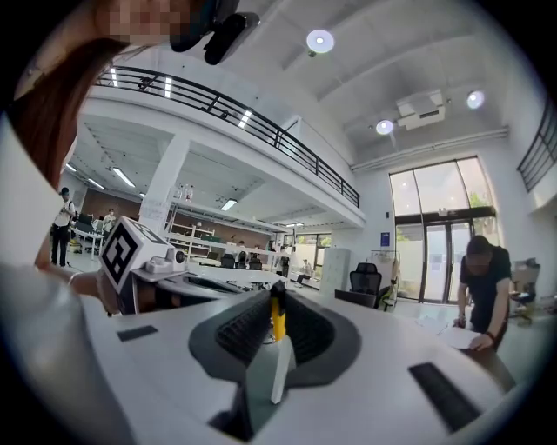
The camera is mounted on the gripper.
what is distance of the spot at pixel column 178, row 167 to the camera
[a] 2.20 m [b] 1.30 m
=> b
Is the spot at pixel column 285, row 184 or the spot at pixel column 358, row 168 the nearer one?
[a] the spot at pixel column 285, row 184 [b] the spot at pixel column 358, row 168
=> a
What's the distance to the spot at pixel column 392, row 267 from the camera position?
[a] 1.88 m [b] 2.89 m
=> b
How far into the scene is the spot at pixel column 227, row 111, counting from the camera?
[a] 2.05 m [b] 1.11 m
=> a
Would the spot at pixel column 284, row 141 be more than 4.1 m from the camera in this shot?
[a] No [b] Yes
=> a
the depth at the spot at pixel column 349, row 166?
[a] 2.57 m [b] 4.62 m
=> b
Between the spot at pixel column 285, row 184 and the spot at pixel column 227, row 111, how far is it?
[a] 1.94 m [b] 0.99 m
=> a
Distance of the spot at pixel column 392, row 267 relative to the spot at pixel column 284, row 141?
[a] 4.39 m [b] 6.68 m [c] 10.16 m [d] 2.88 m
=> a
